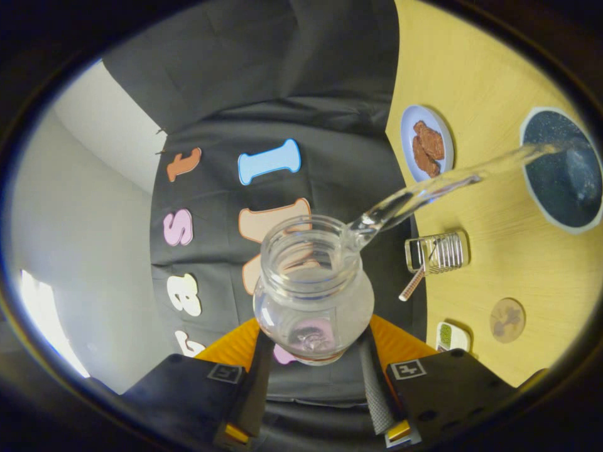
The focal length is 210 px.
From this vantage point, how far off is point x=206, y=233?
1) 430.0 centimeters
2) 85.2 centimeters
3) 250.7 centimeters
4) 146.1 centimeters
2
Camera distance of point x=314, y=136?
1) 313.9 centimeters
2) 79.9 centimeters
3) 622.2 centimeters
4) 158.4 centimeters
2
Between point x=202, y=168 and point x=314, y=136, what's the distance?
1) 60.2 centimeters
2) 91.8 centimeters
1
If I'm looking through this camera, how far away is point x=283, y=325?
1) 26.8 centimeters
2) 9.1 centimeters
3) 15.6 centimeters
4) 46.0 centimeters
2
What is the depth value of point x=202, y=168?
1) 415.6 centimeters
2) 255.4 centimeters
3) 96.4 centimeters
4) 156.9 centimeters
3
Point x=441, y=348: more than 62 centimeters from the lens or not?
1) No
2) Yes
1
